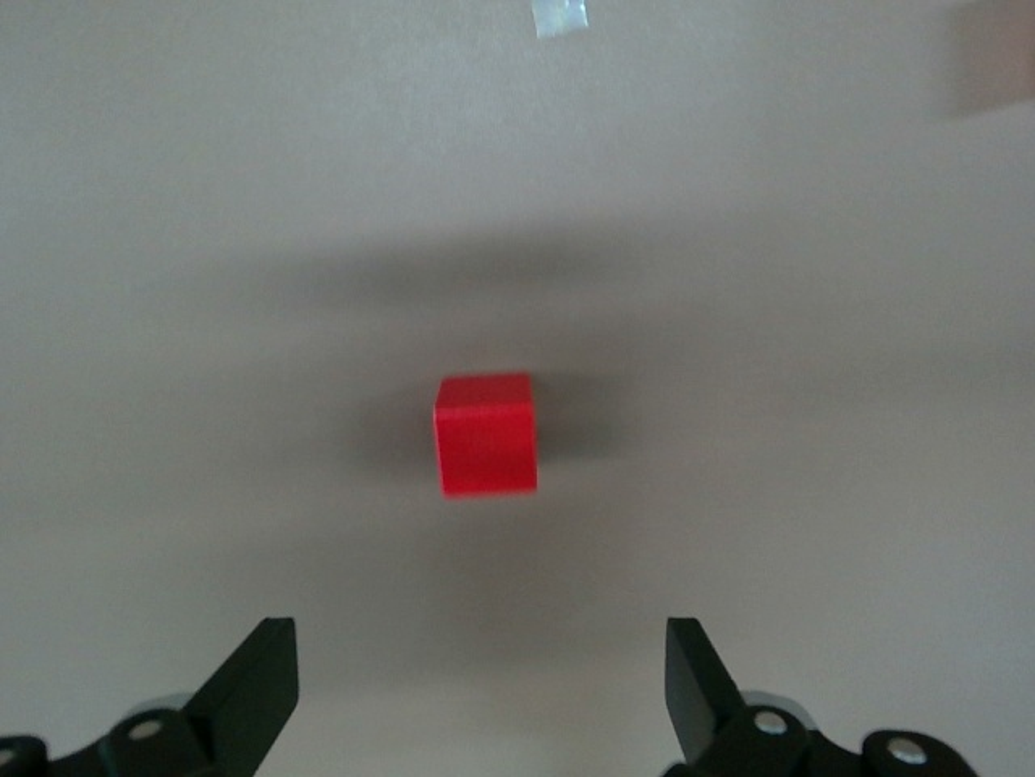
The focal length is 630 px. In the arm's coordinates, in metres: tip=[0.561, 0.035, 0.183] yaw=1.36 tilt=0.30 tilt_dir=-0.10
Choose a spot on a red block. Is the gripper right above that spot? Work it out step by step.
Red block: at (482, 411)
Spot straight below the gripper: (489, 409)
Offset right in the picture: about -0.003 m
Offset up in the picture: about 0.000 m
Picture right, in the arm's axes = (cos(yaw), sin(yaw)) = (cos(1.36), sin(1.36)) = (0.209, 0.978)
Picture up, in the arm's axes = (-sin(yaw), cos(yaw)) = (-0.978, 0.209)
Move = offset right * picture right + offset up * picture up = -0.003 * (0.209, 0.978) + 0.000 * (-0.978, 0.209) = (-0.001, -0.003) m
Goal = tip + move = (0.561, 0.035) + (-0.001, -0.003) = (0.560, 0.032) m
Distance to move = sqrt((-0.001)^2 + (-0.003)^2) = 0.003 m
Lined up (within 0.02 m)? 0.003 < 0.02, so yes
